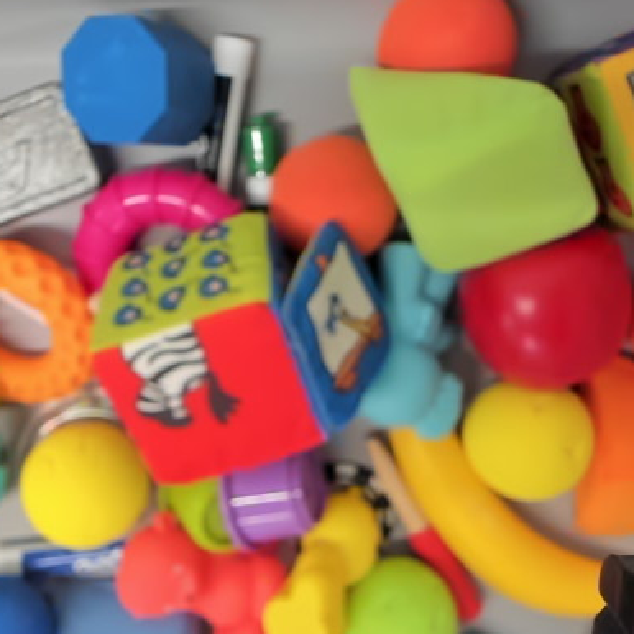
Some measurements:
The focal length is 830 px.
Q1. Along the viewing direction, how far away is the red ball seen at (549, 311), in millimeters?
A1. 370 millimeters.

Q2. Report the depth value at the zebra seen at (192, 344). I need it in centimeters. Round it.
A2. 31 centimeters.

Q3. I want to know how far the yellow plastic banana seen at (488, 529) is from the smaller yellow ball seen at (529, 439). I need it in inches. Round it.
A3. 2 inches.

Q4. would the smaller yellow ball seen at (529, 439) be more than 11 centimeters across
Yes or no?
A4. No.

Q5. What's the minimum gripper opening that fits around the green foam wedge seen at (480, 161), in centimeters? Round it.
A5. 7 centimeters.

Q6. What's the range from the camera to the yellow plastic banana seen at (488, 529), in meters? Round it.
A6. 0.43 meters.

